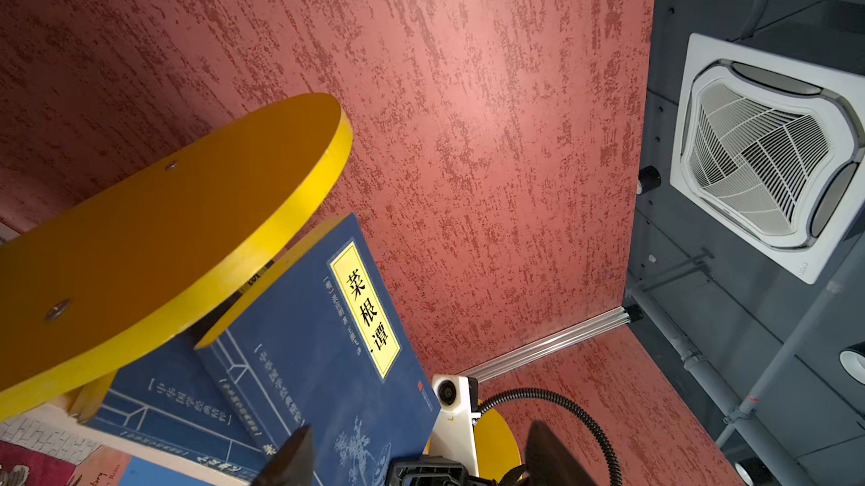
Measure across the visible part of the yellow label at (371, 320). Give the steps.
Physical span ≈ 9.0 cm
Opposite edges: (341, 252), (391, 365)
Span in pixels = √((391 − 341)² + (365 − 252)²) = 124 px
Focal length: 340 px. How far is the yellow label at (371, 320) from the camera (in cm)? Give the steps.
Depth = focal length × physical span ÷ span in pixels = 340 × 9.0 ÷ 124 = 24.7 cm
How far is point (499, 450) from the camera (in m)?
0.500
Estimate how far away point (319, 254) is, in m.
0.206
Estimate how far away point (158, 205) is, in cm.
19.4
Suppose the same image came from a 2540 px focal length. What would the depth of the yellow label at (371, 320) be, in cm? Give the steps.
Depth = focal length × physical span ÷ span in pixels = 2540 × 9.0 ÷ 124 = 184.4 cm
